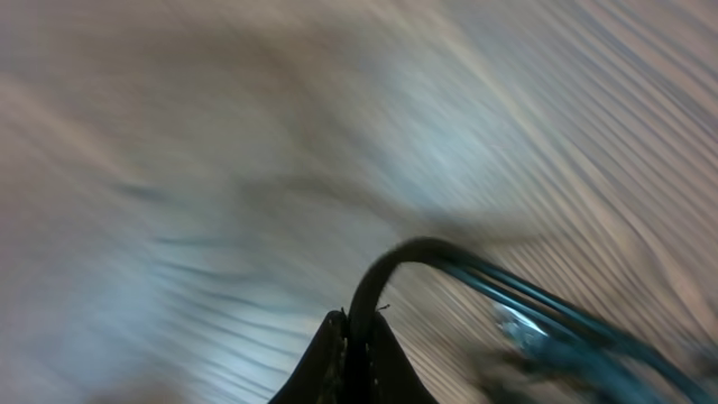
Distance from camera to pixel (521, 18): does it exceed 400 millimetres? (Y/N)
N
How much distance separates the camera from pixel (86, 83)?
171 millimetres
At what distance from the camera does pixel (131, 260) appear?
189 millimetres
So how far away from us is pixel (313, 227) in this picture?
195 millimetres
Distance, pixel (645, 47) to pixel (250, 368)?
279 millimetres
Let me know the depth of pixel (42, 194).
179 millimetres
